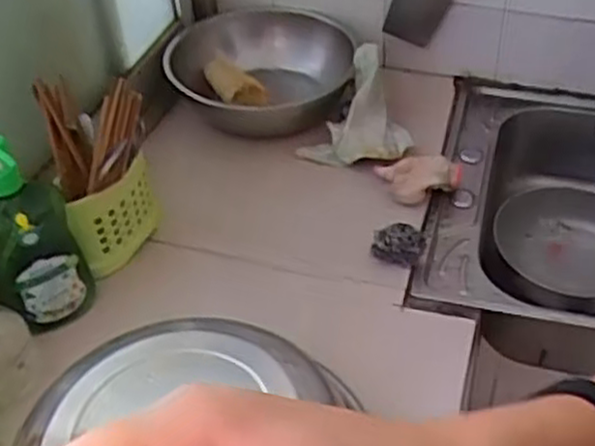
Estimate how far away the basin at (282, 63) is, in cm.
129.1
